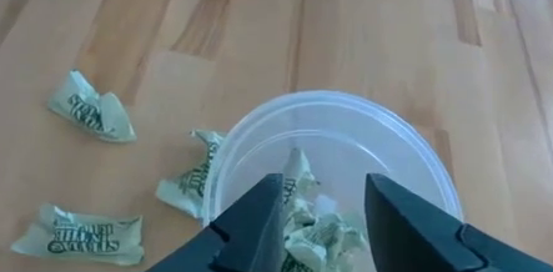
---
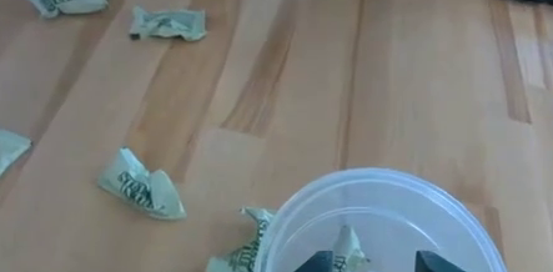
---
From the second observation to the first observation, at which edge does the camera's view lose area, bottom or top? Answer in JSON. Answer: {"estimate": "top"}
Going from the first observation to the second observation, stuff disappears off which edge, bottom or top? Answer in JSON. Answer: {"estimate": "bottom"}
